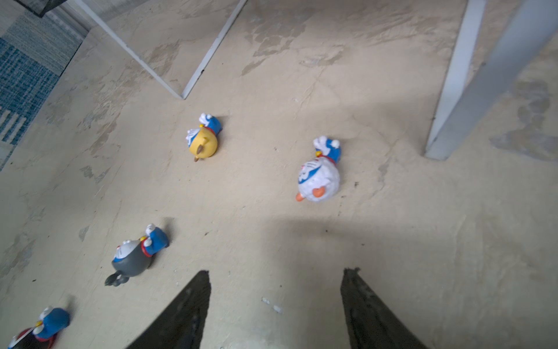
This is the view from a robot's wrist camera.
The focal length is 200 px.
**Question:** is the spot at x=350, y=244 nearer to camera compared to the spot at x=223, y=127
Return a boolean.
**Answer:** True

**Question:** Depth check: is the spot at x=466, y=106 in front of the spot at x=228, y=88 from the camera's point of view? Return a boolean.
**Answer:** True

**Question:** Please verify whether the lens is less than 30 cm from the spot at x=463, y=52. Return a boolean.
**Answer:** True

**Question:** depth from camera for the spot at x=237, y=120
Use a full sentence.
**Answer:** The spot at x=237, y=120 lies at roughly 21.7 cm from the camera.

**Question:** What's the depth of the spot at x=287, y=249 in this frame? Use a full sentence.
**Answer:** The image puts the spot at x=287, y=249 at a depth of 14.8 cm.

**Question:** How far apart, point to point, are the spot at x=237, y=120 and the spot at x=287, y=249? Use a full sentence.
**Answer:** Between the spot at x=237, y=120 and the spot at x=287, y=249, the distance is 13.8 cm.

